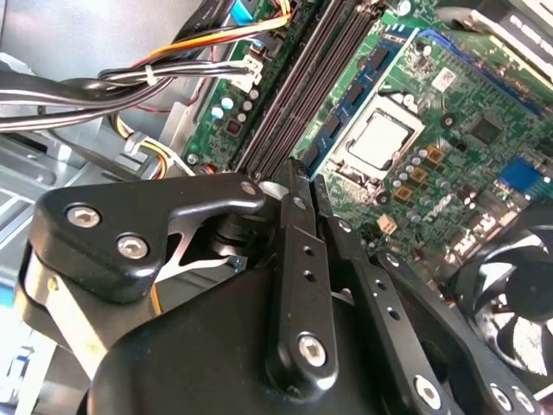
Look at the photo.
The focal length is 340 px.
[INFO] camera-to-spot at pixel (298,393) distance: 6.2 cm
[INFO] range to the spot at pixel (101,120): 19.9 cm
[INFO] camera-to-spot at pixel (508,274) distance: 22.2 cm
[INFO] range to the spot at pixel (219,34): 16.7 cm
